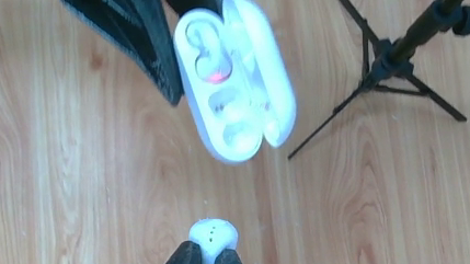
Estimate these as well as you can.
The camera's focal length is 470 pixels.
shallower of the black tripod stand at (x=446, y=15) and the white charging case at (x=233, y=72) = white charging case
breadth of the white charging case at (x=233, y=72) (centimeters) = 4.2
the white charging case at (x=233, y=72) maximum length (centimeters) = 6.3
